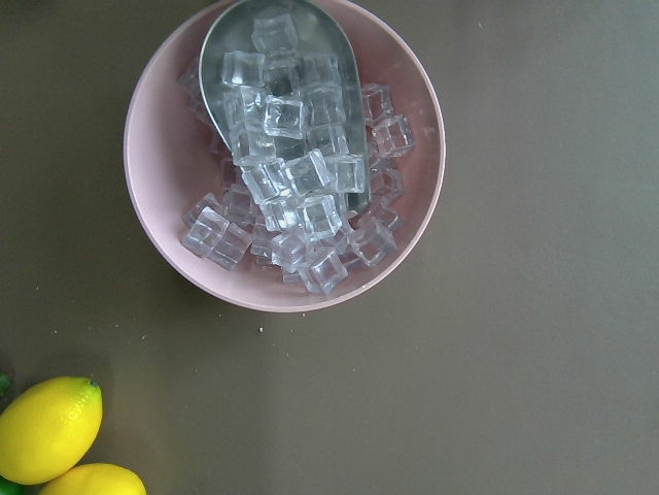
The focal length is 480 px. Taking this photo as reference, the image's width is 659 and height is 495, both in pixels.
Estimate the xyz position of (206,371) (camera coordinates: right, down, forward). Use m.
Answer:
(-0.104, 0.105, 0.398)

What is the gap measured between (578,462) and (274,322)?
0.916 ft

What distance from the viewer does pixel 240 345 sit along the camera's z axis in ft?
1.30

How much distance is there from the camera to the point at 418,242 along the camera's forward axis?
39.2cm

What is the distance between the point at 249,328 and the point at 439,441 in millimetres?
184

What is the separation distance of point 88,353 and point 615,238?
44.7 centimetres

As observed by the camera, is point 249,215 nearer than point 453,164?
Yes

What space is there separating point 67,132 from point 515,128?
0.37m

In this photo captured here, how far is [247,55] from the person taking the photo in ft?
0.98

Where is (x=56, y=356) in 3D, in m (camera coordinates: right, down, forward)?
(-0.231, 0.093, 0.399)

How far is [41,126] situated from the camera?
39.4 centimetres

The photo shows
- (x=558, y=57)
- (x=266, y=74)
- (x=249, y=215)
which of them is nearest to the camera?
(x=266, y=74)

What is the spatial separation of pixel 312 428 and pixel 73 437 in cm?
18.2

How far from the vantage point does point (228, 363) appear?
39.8cm

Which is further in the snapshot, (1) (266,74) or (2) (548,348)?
(2) (548,348)

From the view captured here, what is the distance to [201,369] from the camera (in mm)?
398

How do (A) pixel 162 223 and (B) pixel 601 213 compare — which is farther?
(B) pixel 601 213

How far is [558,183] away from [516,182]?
0.113ft

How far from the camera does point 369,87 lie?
0.34 metres

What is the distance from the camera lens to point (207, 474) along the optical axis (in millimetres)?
401

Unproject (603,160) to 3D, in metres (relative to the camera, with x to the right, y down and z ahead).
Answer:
(0.223, -0.070, 0.388)

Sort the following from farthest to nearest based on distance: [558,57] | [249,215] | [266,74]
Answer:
[558,57], [249,215], [266,74]

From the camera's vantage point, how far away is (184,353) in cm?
39.8
